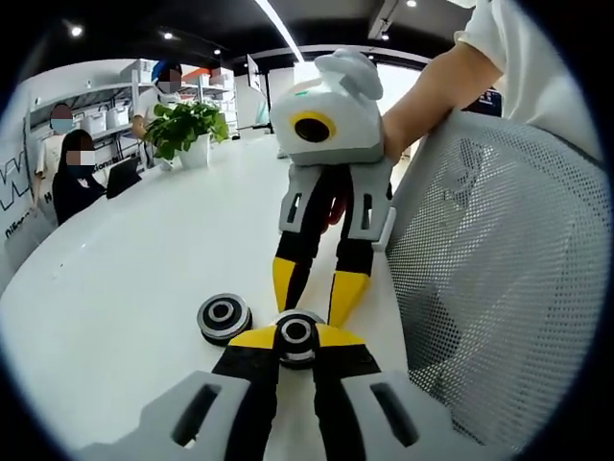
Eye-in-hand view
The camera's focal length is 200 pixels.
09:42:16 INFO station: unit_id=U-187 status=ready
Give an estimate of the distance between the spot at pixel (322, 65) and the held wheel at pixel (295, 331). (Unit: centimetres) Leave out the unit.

18.1

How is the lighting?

The scene is brightly lit indoors, with dark vignetting at the corners.

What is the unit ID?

It's U-187.

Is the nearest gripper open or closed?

It is closed around an object.

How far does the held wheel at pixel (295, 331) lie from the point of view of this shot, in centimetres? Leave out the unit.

11.8

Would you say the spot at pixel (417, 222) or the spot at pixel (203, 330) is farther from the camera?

spot at pixel (417, 222)

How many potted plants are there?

One

